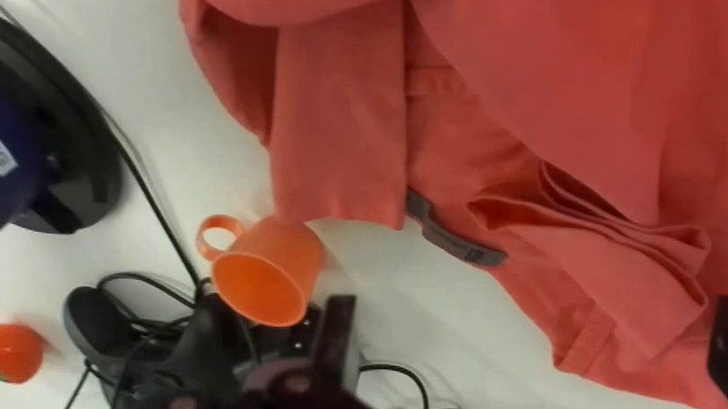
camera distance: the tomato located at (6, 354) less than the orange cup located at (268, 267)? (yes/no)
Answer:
no
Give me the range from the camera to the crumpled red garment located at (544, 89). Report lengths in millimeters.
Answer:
~236 mm
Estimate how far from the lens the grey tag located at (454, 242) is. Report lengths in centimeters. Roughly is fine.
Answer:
~32 cm
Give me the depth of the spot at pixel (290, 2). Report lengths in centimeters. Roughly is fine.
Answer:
~24 cm
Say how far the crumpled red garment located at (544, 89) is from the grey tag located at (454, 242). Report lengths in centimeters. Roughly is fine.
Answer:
~11 cm
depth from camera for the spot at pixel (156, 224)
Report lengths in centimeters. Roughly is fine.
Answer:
~43 cm
